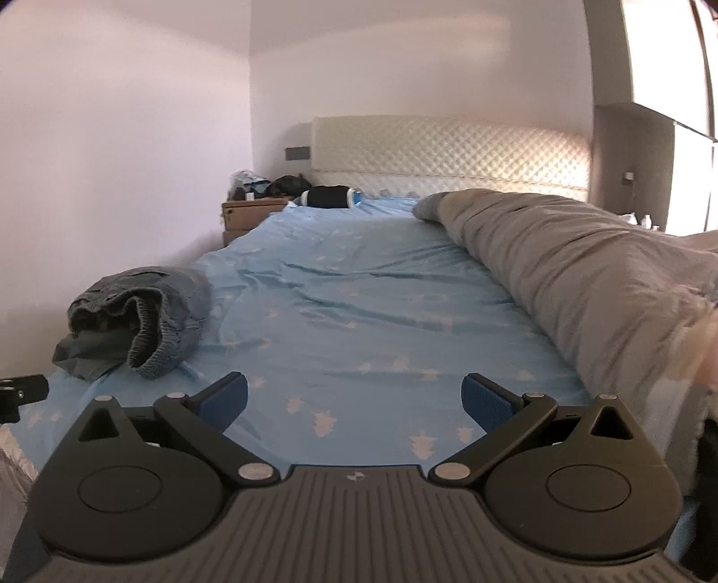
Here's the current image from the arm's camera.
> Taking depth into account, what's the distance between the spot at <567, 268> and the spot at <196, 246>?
~1724 mm
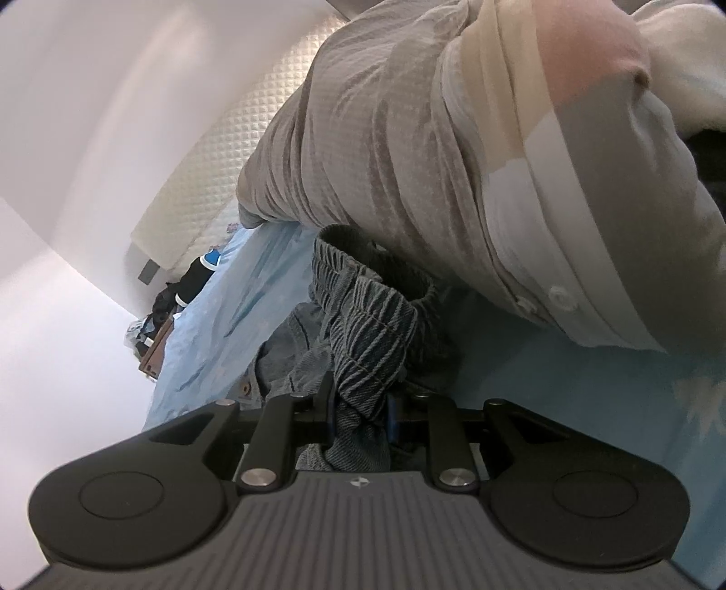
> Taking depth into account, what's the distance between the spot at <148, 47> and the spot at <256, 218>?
~1409 mm
